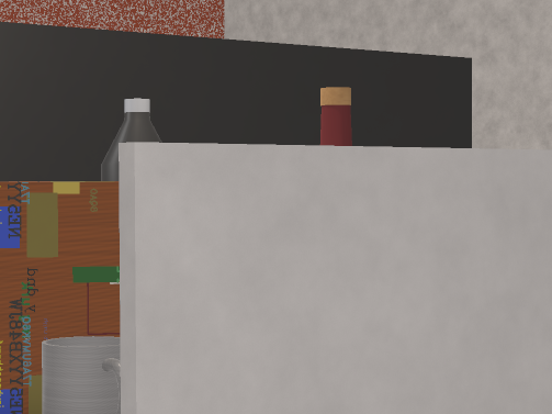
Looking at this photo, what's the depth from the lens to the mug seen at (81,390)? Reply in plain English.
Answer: It's roughly 1038 mm from the lens.
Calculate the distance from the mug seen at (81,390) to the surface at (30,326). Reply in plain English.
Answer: Around 124 mm, point to point.
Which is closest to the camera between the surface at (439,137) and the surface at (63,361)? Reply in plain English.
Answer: Looks like the surface at (63,361).
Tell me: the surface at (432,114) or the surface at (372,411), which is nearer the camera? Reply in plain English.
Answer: the surface at (372,411)
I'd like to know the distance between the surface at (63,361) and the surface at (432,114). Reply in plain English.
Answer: 1614 mm or so.
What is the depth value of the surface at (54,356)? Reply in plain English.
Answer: It's about 1046 mm away.
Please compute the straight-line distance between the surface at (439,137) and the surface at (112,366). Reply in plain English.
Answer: ~1625 mm
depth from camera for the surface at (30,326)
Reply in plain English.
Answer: It's 1139 mm away.
